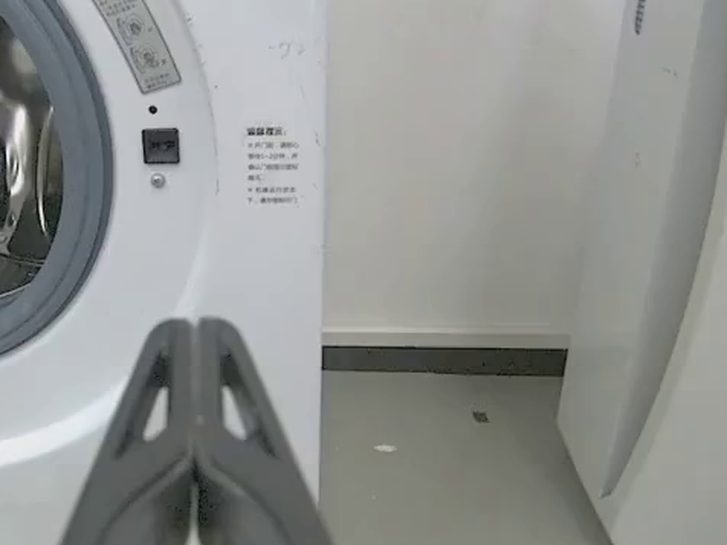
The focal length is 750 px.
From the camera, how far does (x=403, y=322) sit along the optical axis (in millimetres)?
1063

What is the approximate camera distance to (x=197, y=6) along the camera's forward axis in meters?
0.40

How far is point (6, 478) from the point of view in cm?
52.3

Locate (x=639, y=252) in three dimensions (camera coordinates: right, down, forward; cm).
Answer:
(23.9, -1.7, 74.3)

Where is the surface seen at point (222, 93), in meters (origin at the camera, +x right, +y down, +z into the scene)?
(-0.078, -0.100, 0.417)

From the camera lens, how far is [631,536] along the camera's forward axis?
0.81 m

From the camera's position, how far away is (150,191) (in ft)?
1.50

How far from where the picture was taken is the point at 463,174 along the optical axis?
38.71 inches

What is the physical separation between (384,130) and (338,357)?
1.066 ft

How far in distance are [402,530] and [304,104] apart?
56.0 cm

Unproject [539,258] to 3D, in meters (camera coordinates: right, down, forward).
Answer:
(0.217, -0.017, 1.037)

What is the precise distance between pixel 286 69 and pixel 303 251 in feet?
0.35

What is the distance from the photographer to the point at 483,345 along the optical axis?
1.08m

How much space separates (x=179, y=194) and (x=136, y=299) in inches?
3.25

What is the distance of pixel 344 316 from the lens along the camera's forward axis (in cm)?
105.1

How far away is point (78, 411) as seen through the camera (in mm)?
517

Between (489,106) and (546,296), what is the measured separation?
0.880ft
